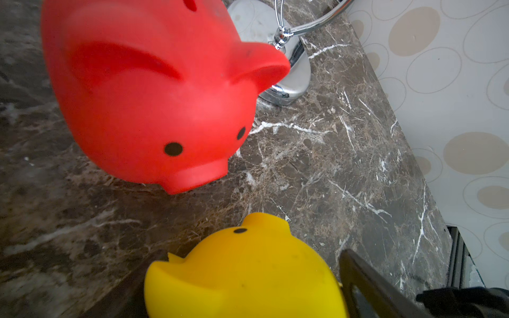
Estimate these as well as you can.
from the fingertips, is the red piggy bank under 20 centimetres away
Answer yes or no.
Yes.

